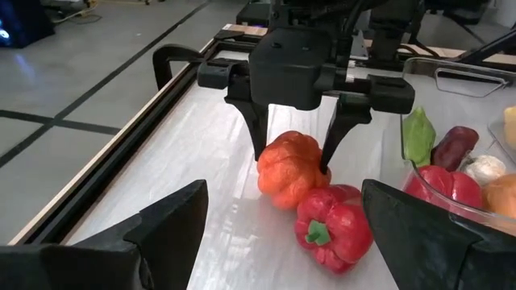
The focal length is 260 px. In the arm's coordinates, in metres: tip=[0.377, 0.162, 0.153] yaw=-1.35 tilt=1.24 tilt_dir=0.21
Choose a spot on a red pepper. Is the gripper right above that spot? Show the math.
Red pepper: pixel (334, 228)
Where the gripper would land: below the picture
Offset right in the picture ≈ 0.053 m
Offset up in the picture ≈ 0.052 m
Picture right, in the arm's axes = (cos(yaw), sin(yaw)) = (cos(-1.35), sin(-1.35)) = (0.219, -0.976)
Picture up, in the arm's axes = (-sin(yaw), cos(yaw)) = (0.976, 0.219)
Move = offset right × picture right + offset up × picture up = 0.053 × (0.219, -0.976) + 0.052 × (0.976, 0.219) = (0.062, -0.040) m
Target = tip + move = (0.377, 0.162) + (0.062, -0.040) = (0.439, 0.122) m
Length of the move = √(0.062² + (-0.040)²) = 0.074 m
Lined up (within 0.02 m)? 0.074 ≥ 0.02, so no
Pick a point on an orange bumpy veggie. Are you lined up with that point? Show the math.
Orange bumpy veggie: pixel (293, 170)
Where the gripper would land: below the picture
Offset right in the picture ≈ 0.025 m
Offset up in the picture ≈ 0.113 m
Picture right, in the arm's axes = (cos(yaw), sin(yaw)) = (cos(-1.35), sin(-1.35)) = (0.219, -0.976)
Picture up, in the arm's axes = (-sin(yaw), cos(yaw)) = (0.976, 0.219)
Move = offset right × picture right + offset up × picture up = 0.025 × (0.219, -0.976) + 0.113 × (0.976, 0.219) = (0.116, 0.000) m
Target = tip + move = (0.377, 0.162) + (0.116, 0.000) = (0.493, 0.162) m
Length of the move = √(0.116² + 0.000²) = 0.116 m
Lined up (within 0.02 m)? 0.116 ≥ 0.02, so no
